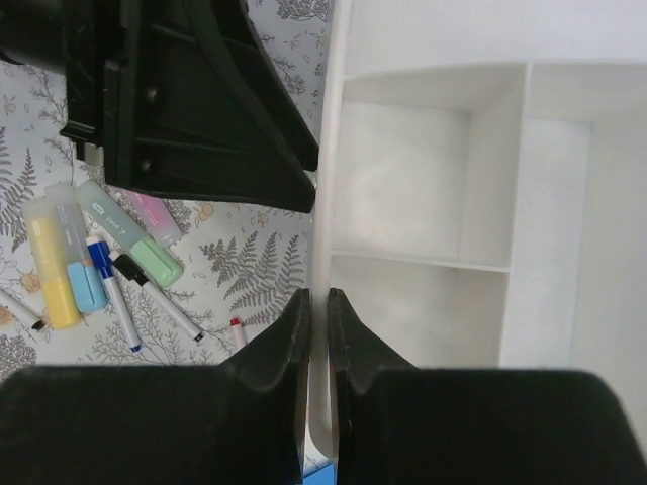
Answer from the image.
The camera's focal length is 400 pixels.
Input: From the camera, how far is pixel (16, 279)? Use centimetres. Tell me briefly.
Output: The photo places pixel (16, 279) at a depth of 36.3 centimetres.
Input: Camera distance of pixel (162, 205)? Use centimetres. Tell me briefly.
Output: The scene depth at pixel (162, 205) is 35.3 centimetres.
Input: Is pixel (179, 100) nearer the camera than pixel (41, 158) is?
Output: Yes.
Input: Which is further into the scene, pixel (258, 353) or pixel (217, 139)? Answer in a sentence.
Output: Of pixel (258, 353) and pixel (217, 139), the one farther from the camera is pixel (217, 139).
